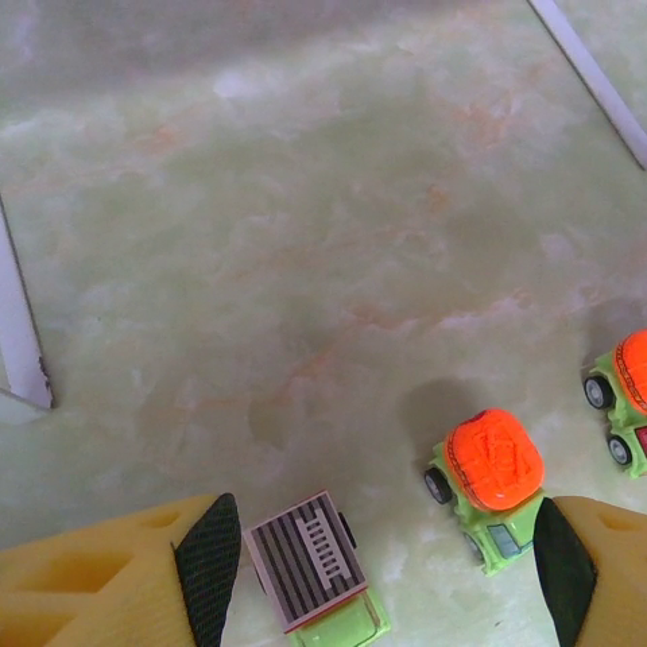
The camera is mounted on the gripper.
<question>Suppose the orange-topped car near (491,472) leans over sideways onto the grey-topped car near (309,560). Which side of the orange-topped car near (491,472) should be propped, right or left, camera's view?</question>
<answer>Left</answer>
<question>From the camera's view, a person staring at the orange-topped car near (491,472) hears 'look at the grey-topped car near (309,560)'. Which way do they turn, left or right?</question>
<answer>Left</answer>
